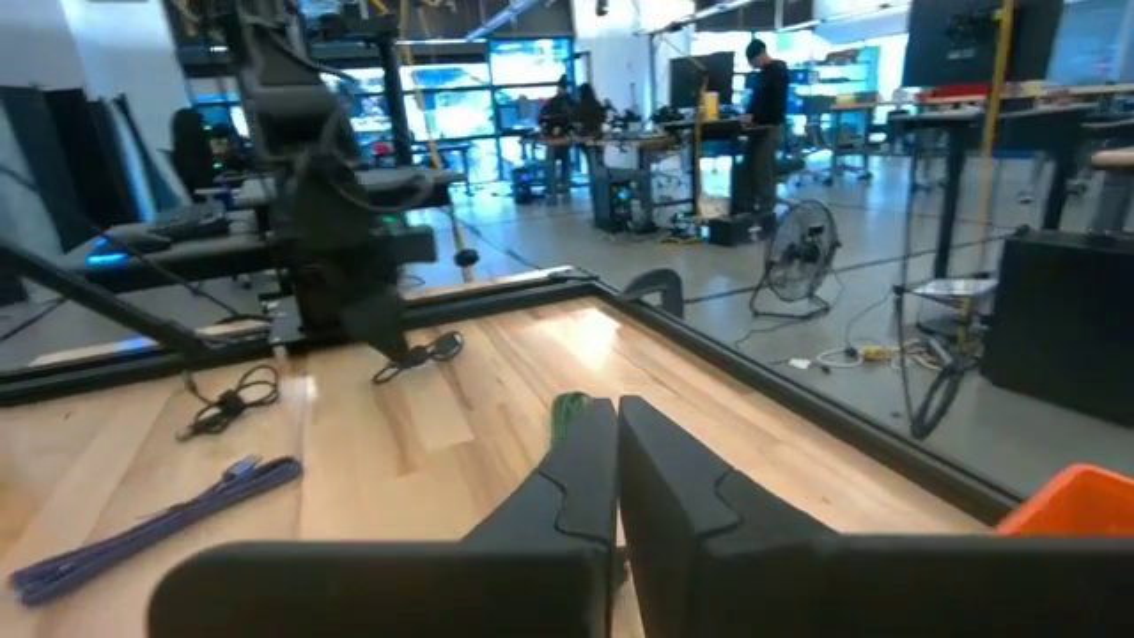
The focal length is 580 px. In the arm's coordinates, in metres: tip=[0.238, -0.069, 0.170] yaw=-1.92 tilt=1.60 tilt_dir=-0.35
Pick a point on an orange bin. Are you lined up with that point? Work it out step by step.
Orange bin: pixel (1081, 505)
Where the gripper would land, going straight down: below the image
Gap right in the image ≈ 0.229 m
Gap up in the image ≈ 0.130 m
Image right, in the arm's axes = (cos(yaw), sin(yaw)) = (cos(-1.92), sin(-1.92)) = (-0.342, -0.940)
Image up, in the arm's axes = (-sin(yaw), cos(yaw)) = (0.940, -0.342)
Move = gap right × image right + gap up × image up = 0.229 × (-0.342, -0.940) + 0.130 × (0.940, -0.342) = (0.044, -0.260) m
Goal = tip + move = (0.238, -0.069) + (0.044, -0.260) = (0.282, -0.329) m
Distance to move = √(0.044² + (-0.260)²) = 0.264 m
Lined up (within 0.02 m)? 0.264 ≥ 0.02, so no
